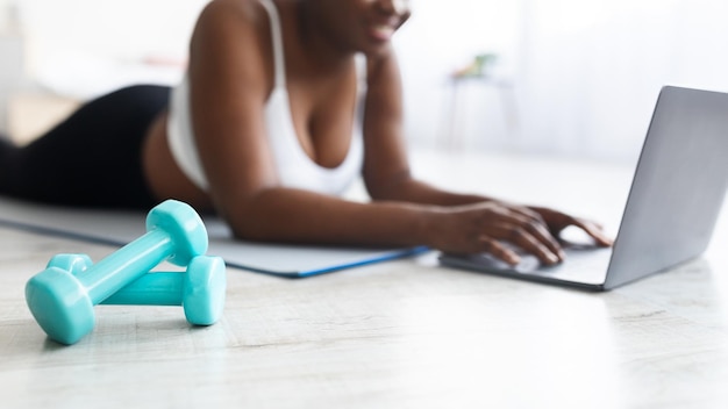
| farther target (the teal dumbbell seen at (114, 272), pixel (264, 74)) | pixel (264, 74) |
| farther target (pixel (389, 22), pixel (193, 256)) | pixel (389, 22) |
| camera range to pixel (212, 76) | 1.43 metres |
